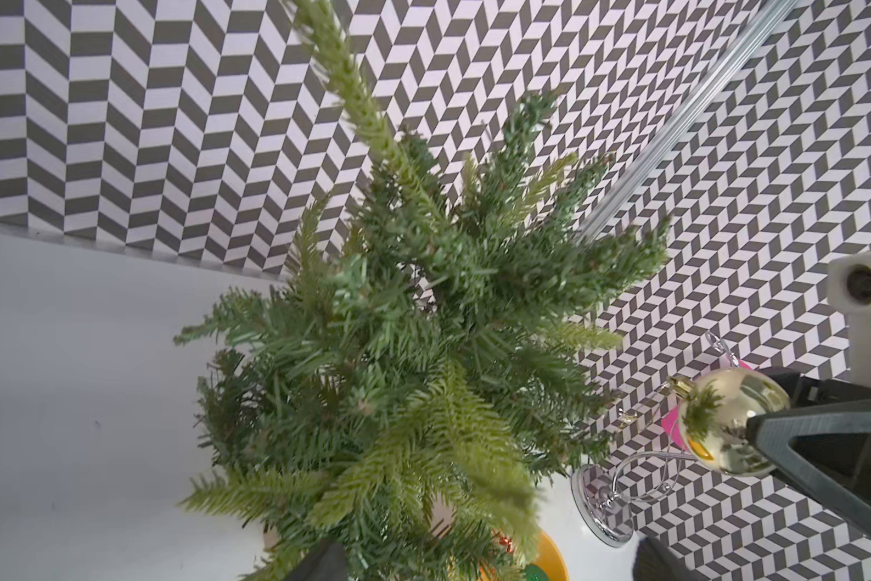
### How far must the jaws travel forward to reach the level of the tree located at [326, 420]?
roughly 82 mm

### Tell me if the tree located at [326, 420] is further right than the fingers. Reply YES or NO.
NO

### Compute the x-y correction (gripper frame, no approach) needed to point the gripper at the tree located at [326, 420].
left 66 mm; down 32 mm

